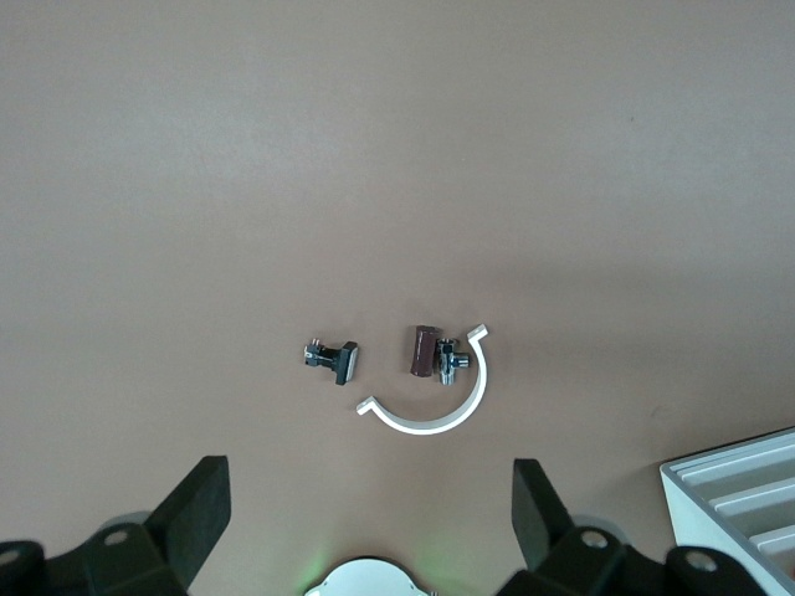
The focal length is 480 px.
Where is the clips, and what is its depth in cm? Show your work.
Position in the image: (422, 353)
Edge pixels: (422, 377), (429, 327)
Span in the image = √((429 - 422)² + (377 - 327)²) = 50 px
Actual span ≈ 6.5 cm
Distance = focal length × actual span / span in the image = 480 × 6.5 / 50 = 62.4 cm
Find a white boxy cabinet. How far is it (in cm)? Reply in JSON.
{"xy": [745, 491], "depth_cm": 58.3}
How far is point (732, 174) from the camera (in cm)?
58.3
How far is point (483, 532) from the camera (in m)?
0.69
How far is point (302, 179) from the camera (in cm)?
58.3
